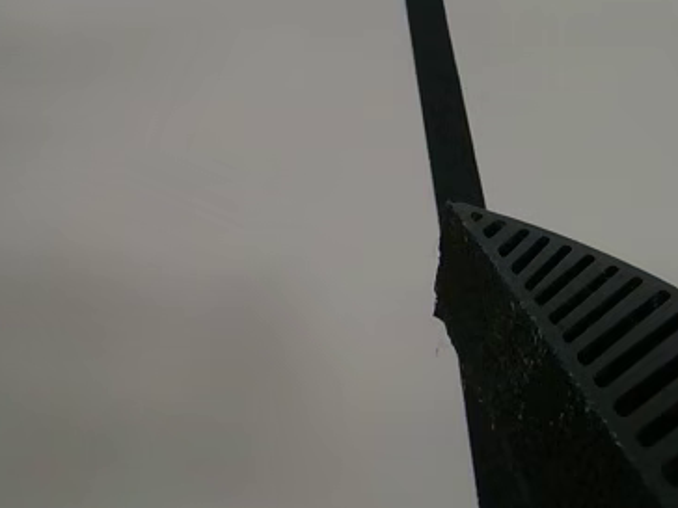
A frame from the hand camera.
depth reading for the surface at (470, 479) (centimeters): 29.3
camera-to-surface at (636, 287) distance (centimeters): 9.7
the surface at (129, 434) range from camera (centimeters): 28.8
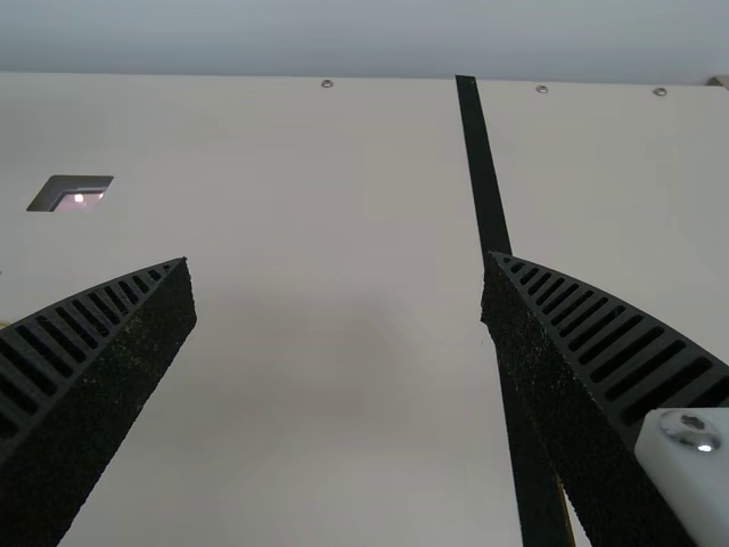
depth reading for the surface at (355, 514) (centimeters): 24.9
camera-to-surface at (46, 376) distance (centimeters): 7.6
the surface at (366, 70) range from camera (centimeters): 59.0
